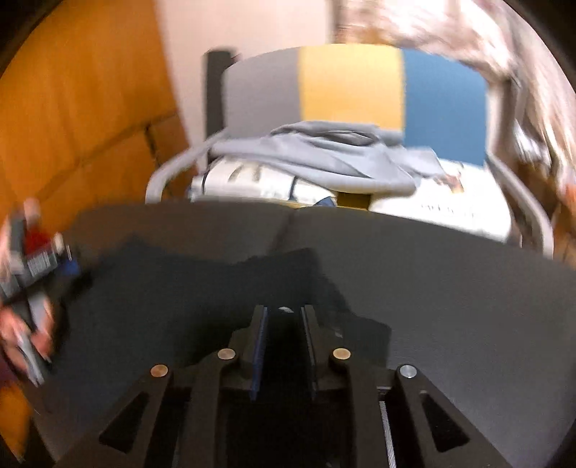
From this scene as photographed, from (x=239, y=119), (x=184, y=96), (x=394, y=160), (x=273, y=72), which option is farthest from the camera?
(x=184, y=96)

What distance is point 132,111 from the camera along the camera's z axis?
30.99 inches

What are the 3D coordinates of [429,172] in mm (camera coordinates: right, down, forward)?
(381, -203, 460)

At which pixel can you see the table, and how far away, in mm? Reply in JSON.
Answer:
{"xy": [432, 288], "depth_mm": 181}

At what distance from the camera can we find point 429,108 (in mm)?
499

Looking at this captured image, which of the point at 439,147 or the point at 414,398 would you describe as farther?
the point at 439,147

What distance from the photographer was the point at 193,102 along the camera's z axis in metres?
1.038

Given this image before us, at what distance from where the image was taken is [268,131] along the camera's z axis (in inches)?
25.88

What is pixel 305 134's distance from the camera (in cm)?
60.1

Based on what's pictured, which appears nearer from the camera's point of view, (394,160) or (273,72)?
(394,160)

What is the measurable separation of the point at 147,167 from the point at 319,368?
1.288 metres

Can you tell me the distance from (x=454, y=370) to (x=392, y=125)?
28.84 inches

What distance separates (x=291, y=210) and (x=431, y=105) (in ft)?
2.215

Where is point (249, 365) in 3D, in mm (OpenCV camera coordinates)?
(-12, 40, 69)

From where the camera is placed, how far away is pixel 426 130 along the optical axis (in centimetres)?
54.6

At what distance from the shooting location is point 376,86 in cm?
53.5

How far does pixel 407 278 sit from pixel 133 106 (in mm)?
1336

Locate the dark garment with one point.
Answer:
[180,288]

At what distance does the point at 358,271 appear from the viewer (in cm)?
20.6
